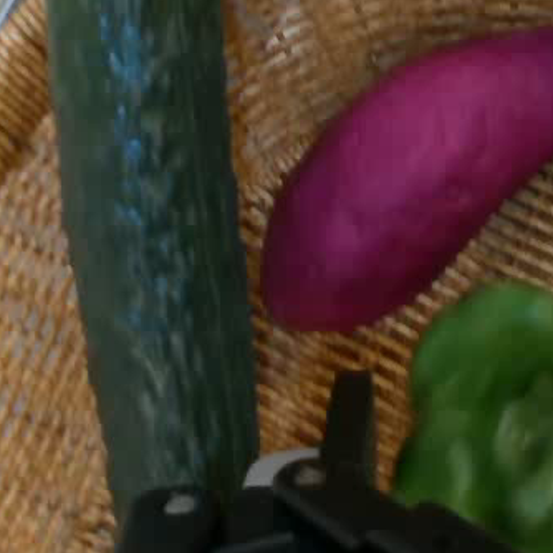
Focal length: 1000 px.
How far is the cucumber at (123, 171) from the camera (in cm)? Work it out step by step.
True span ≈ 3.7 cm
Endpoints: (61, 176), (230, 163)
Apparent span = √((230 − 61)² + (176 − 163)²) = 169 px
Depth = focal length × true span / apparent span = 1000 × 3.7 / 169 = 21.9 cm
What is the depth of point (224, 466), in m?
0.228
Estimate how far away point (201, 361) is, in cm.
22.3
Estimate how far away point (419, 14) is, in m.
0.273
